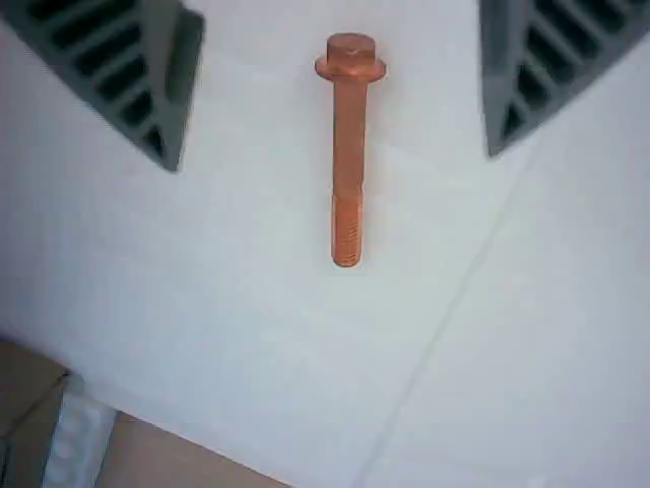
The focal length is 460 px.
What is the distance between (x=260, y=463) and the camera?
23.3cm

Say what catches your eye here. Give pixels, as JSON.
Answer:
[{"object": "bolt", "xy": [347, 153]}]
